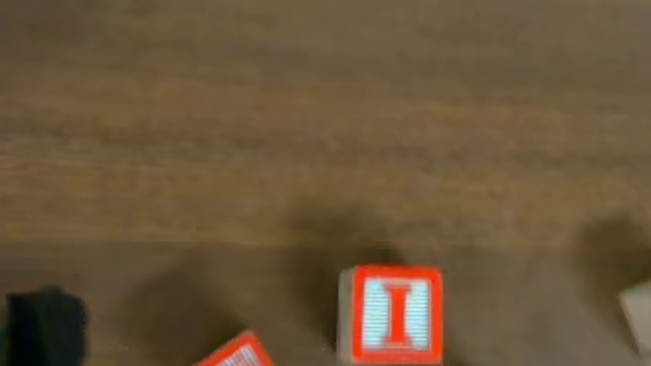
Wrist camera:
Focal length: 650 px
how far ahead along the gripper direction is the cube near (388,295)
It's 8.8 cm.
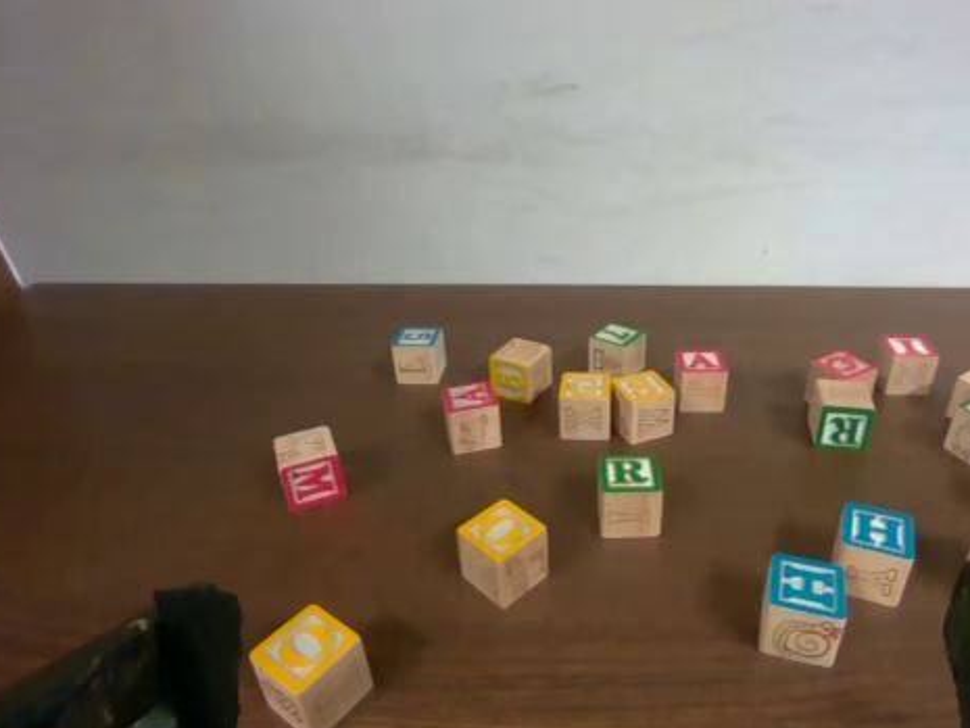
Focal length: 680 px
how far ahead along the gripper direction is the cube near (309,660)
It's 10.7 cm.
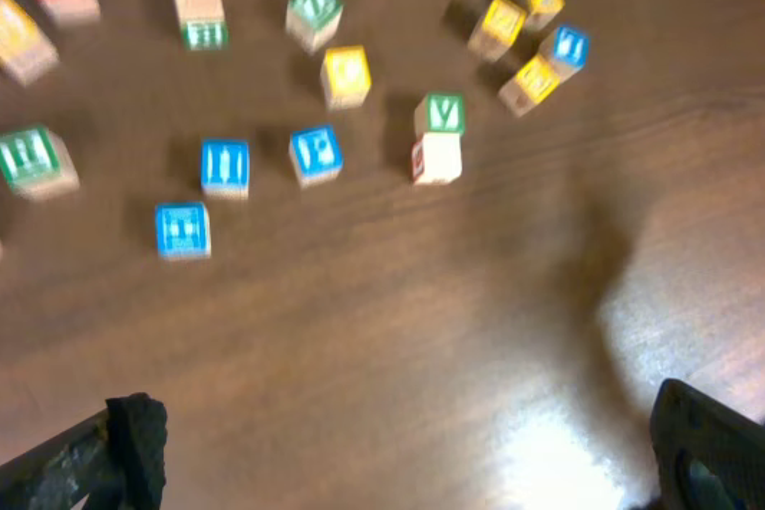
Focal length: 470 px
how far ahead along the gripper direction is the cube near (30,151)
It's 21.4 cm.
